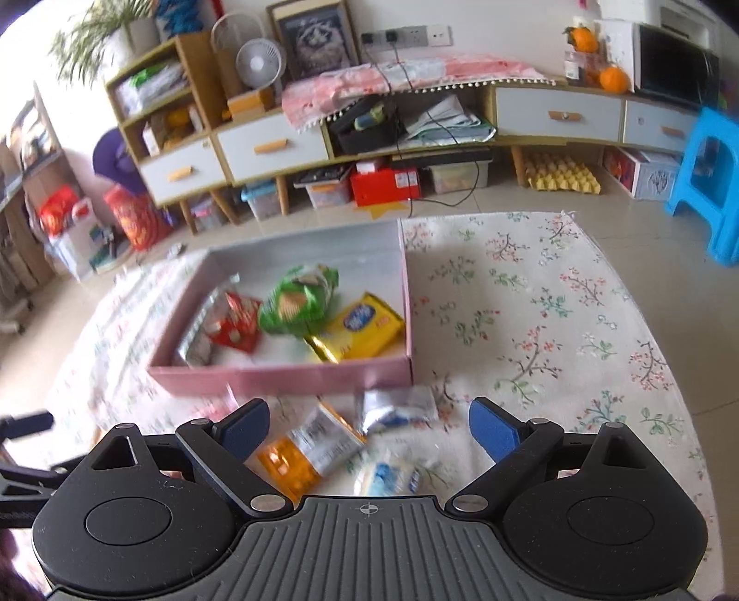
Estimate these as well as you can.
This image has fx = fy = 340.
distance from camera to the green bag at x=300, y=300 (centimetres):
28.7
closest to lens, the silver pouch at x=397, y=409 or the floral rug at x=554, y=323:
silver pouch
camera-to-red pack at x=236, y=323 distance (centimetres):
32.6
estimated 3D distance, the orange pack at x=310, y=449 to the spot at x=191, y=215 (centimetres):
134.3
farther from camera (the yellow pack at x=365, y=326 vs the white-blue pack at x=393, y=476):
yellow pack
